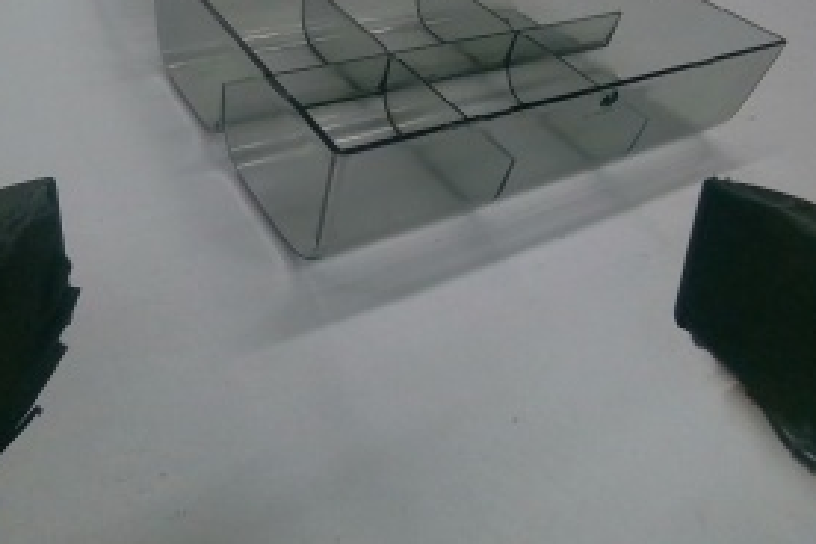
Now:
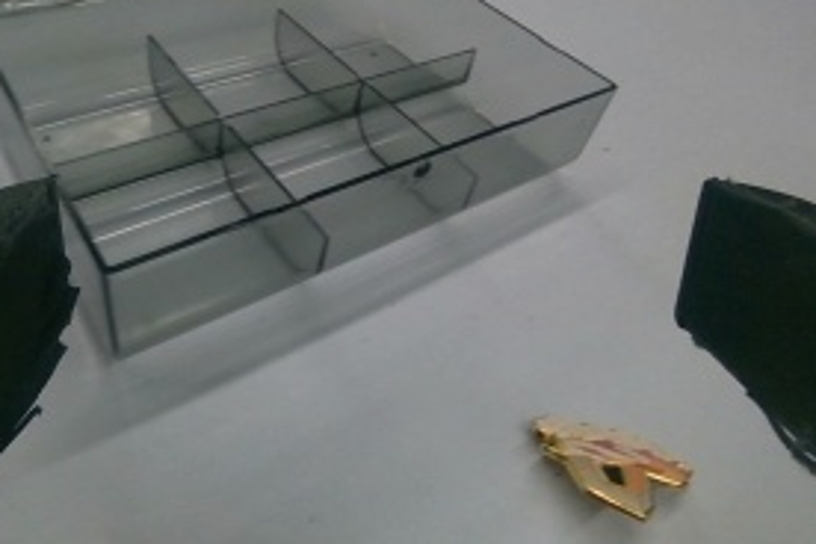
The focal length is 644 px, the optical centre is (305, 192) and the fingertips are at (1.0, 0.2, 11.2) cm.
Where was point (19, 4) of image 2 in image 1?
out of view
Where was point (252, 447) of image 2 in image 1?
[446, 351]
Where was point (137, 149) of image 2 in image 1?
[312, 75]
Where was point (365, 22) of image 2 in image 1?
out of view
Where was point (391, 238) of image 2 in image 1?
[552, 179]
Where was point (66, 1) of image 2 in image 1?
out of view
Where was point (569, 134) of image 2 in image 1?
[732, 89]
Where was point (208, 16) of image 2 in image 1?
out of view
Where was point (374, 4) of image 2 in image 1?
out of view
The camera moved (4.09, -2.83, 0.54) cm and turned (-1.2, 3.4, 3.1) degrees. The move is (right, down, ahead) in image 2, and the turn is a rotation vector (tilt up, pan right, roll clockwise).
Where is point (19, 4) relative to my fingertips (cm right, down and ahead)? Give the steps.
Match in image 1: out of view, so can't triangulate
Depth ≈ 21.4 cm
Right of the camera = (x - centre x) × depth / focal length = (19 - 305) × 21.4 / 644 = -9.5 cm
Down from the camera = (y - centre y) × depth / focal length = (4 - 192) × 21.4 / 644 = -6.2 cm
Offset = (right, down, depth) - fingertips = (-9.5, -6.2, 21.4) - (1.0, 0.2, 11.2) = (-10.5, -6.4, 10.2) cm
Would the fingertips close on that exact spot? no
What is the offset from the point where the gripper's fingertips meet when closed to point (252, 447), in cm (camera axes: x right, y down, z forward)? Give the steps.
Match in image 1: (446, 351)
Lens distortion: small
With the camera's turn undone = (446, 351) rotated by (1.2, -3.4, -3.1) degrees = (414, 328)
Shift in x = 414 - 252 = 162 px
Pixels from centre = 414 - 305 = 109 px
Depth = (focal length × move right - pixels from centre × move ahead) / shift = (644 × 4.09 - 109 × 0.54) / 162 = (2633.96 - 58.86) / 162 = 2575.1 / 162 = 15.9 cm
Right of the camera = (x - centre x) × depth / focal length = (252 - 305) × 15.9 / 644 = -1.3 cm
Down from the camera = (y - centre y) × depth / focal length = (447 - 192) × 15.9 / 644 = 6.3 cm
Offset = (right, down, depth) - fingertips = (-1.3, 6.3, 15.9) - (1.0, 0.2, 11.2) = (-2.3, 6.1, 4.7) cm
Would the fingertips close on that exact spot? no
